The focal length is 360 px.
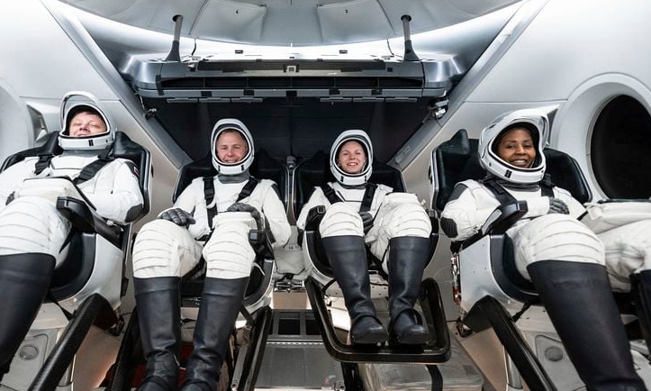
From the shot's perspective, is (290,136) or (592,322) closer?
(592,322)

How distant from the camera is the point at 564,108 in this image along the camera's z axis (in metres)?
2.40

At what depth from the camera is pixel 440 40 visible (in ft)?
9.60

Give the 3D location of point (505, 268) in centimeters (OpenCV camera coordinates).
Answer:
(70, 29, 150)

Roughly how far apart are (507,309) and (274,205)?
4.03 feet

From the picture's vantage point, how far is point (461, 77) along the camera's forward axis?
292cm

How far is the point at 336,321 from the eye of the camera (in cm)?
254

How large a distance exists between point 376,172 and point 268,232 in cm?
103

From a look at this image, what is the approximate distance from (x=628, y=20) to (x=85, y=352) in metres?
3.56

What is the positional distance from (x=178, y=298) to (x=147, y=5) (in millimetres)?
1985

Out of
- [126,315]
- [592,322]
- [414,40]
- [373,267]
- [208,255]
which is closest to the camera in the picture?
[592,322]

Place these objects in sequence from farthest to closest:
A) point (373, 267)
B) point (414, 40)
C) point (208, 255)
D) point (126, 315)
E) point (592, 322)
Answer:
point (414, 40) > point (126, 315) > point (373, 267) > point (208, 255) > point (592, 322)

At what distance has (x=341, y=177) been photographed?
2.23 meters

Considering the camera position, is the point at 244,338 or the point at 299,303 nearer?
the point at 244,338

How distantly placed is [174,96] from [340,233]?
5.57 ft

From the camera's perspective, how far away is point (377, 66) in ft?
8.33

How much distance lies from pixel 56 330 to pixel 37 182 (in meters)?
0.88

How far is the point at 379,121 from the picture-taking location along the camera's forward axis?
3.28 metres

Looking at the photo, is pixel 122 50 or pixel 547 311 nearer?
pixel 547 311

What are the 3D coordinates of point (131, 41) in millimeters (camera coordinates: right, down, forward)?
(-1476, -1150, 2677)

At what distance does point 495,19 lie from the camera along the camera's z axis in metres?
2.86

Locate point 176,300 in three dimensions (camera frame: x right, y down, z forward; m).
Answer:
(-0.59, 0.41, 1.35)

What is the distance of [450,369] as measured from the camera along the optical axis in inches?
82.0
